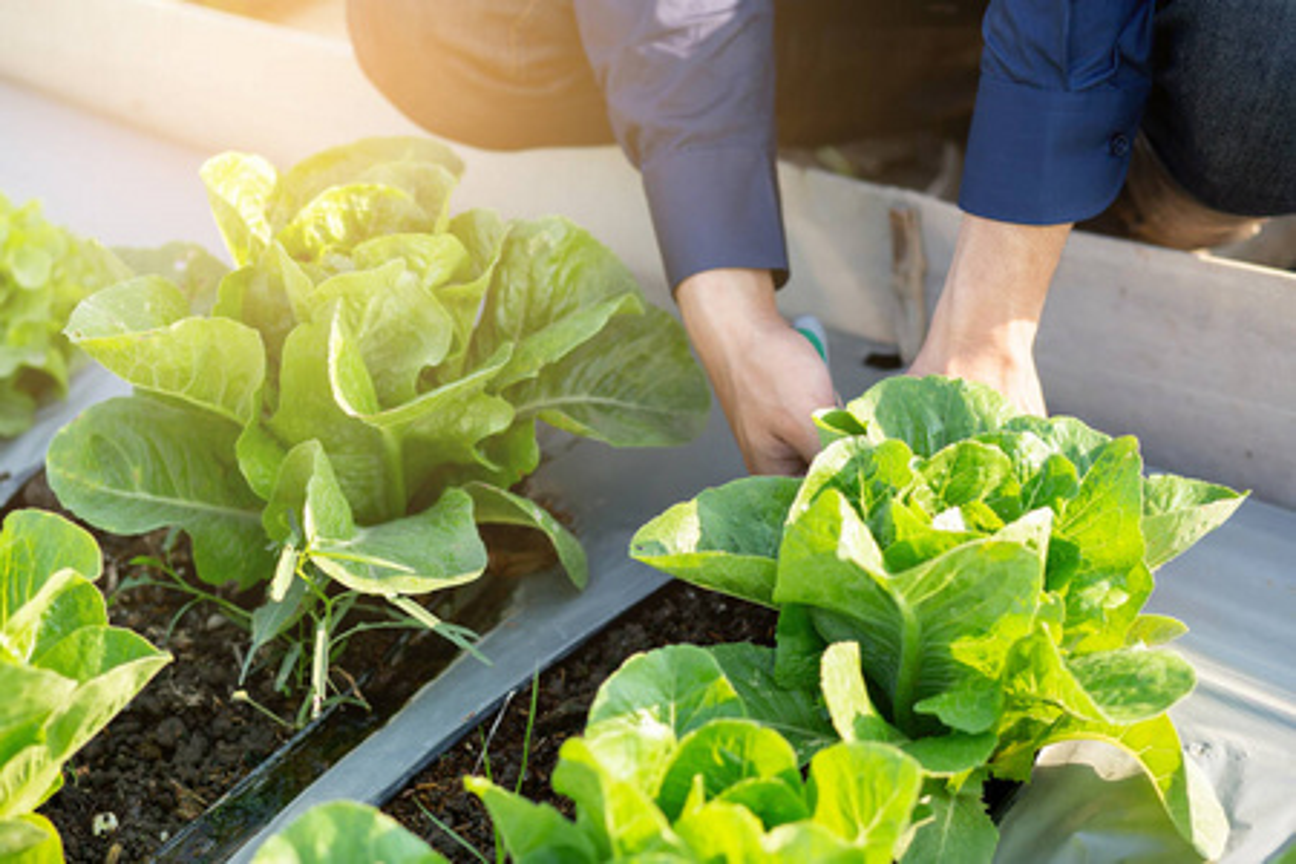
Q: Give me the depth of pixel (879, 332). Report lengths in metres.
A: approx. 1.276 metres
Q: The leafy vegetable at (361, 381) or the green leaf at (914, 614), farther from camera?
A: the leafy vegetable
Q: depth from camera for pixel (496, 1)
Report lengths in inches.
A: approx. 47.5 inches
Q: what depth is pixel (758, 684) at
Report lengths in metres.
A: approx. 0.872 metres
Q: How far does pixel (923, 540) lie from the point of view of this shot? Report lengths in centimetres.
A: approx. 82.1 centimetres
